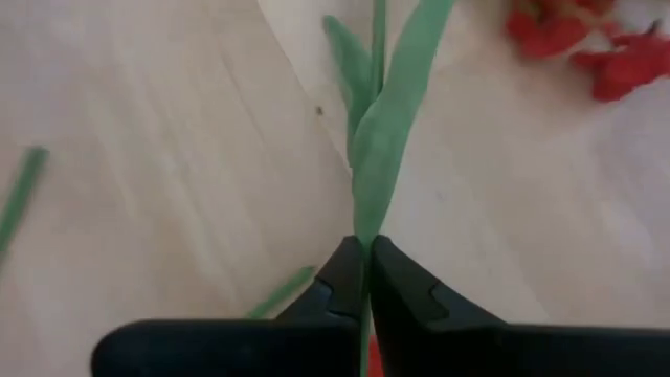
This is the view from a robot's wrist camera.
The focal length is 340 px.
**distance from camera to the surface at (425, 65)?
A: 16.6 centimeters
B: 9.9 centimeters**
A

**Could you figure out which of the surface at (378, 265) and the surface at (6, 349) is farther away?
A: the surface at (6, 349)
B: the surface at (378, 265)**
A

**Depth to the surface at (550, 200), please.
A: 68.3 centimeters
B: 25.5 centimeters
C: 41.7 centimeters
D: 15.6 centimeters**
D

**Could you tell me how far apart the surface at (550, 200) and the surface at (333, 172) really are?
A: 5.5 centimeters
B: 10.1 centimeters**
B

